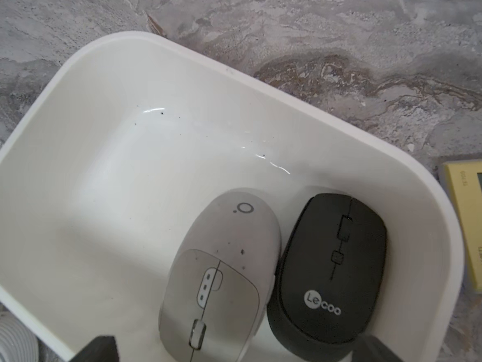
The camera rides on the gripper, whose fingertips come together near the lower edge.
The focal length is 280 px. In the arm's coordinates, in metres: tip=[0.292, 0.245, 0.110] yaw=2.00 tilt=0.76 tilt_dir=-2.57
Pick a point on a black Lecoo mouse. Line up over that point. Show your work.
Black Lecoo mouse: pixel (328, 279)
Spot straight below the gripper: (254, 323)
Error right in the image ~ 0.044 m
Error up in the image ~ 0.023 m
Image right, in the arm's axes = (cos(yaw), sin(yaw)) = (cos(2.00), sin(2.00)) = (-0.416, 0.909)
Image up, in the arm's axes = (-sin(yaw), cos(yaw)) = (-0.909, -0.416)
Move = error right * image right + error up * image up = 0.044 * (-0.416, 0.909) + 0.023 * (-0.909, -0.416) = (-0.039, 0.030) m
Target = tip + move = (0.292, 0.245) + (-0.039, 0.030) = (0.253, 0.275) m
Distance to move = sqrt((-0.039)**2 + 0.030**2) = 0.049 m
Already lined up (within 0.02 m)? 0.049 >= 0.02, so no
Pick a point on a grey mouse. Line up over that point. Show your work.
Grey mouse: pixel (221, 283)
Spot straight below the gripper: (254, 323)
Error right in the image ~ -0.018 m
Error up in the image ~ 0.020 m
Image right, in the arm's axes = (cos(yaw), sin(yaw)) = (cos(2.00), sin(2.00)) = (-0.416, 0.909)
Image up, in the arm's axes = (-sin(yaw), cos(yaw)) = (-0.909, -0.416)
Move = error right * image right + error up * image up = -0.018 * (-0.416, 0.909) + 0.020 * (-0.909, -0.416) = (-0.011, -0.025) m
Target = tip + move = (0.292, 0.245) + (-0.011, -0.025) = (0.281, 0.220) m
Distance to move = sqrt((-0.011)**2 + (-0.025)**2) = 0.027 m
Already lined up (within 0.02 m)? 0.027 >= 0.02, so no
